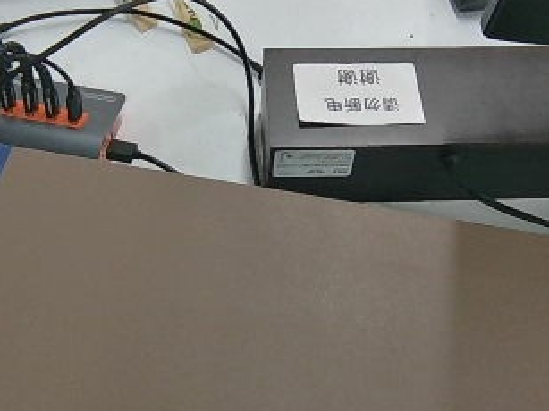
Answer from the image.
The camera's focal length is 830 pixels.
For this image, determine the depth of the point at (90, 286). about 40.8 centimeters
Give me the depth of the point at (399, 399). about 38.6 centimeters
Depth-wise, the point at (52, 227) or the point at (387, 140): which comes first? the point at (52, 227)
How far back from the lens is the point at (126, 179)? about 44.0 centimeters
